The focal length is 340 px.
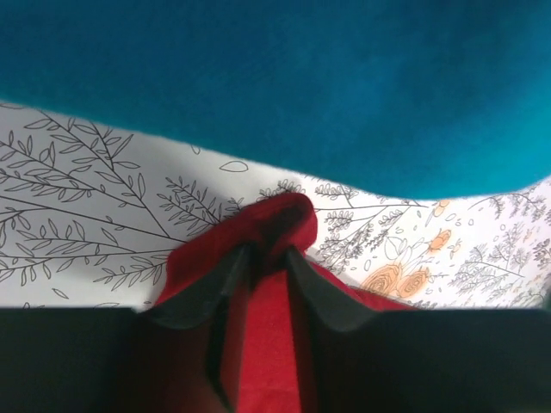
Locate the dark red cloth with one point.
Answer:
[280, 215]

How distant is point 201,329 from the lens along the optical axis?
6.1 centimetres

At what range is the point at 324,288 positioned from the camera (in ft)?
0.31

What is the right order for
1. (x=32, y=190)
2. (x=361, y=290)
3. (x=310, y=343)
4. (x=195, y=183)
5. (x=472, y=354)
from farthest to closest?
(x=361, y=290), (x=195, y=183), (x=32, y=190), (x=310, y=343), (x=472, y=354)

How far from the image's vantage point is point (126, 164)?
4.31 inches

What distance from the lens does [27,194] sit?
100mm

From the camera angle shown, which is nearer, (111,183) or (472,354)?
(472,354)

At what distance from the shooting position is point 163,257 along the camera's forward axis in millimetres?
135

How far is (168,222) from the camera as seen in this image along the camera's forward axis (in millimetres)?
128

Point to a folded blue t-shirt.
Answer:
(301,77)

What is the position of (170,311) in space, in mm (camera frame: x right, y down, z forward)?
(-22, 23, 75)

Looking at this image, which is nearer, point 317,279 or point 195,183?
point 317,279

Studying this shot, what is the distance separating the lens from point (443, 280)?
0.901 ft

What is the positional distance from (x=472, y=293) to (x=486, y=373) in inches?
13.72

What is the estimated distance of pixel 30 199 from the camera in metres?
0.10

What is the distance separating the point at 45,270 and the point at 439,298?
0.29 meters

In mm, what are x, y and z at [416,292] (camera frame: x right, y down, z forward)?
(115, 65, 263)

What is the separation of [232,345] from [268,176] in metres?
0.07

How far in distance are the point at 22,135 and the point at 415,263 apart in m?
0.23
